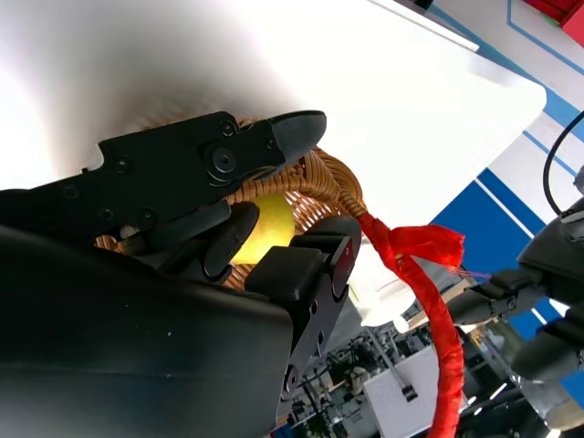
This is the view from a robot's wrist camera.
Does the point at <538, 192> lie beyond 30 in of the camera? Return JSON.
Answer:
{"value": true}
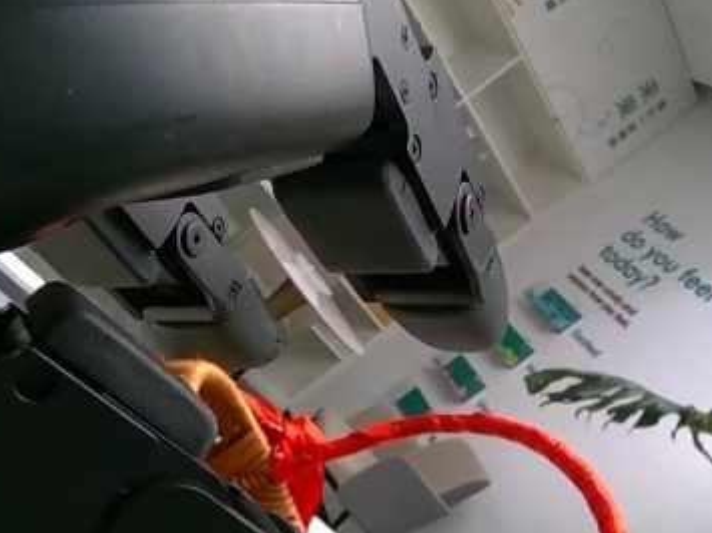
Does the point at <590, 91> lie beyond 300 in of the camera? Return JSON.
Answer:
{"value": false}
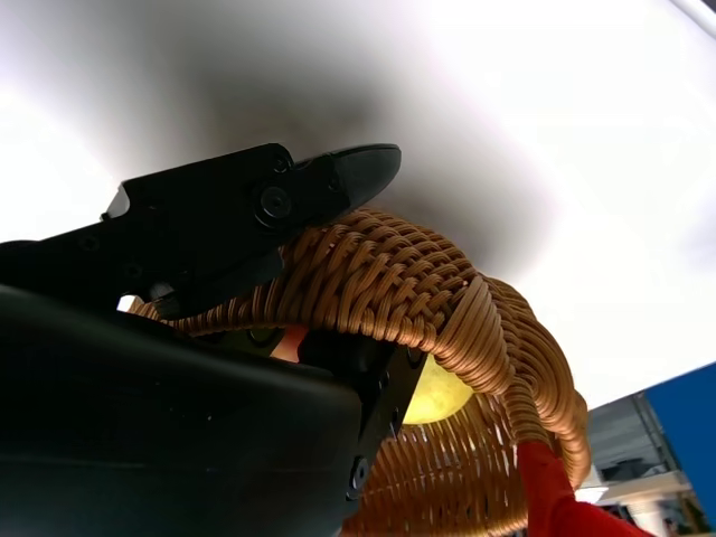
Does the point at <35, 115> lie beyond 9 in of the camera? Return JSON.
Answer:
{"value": false}
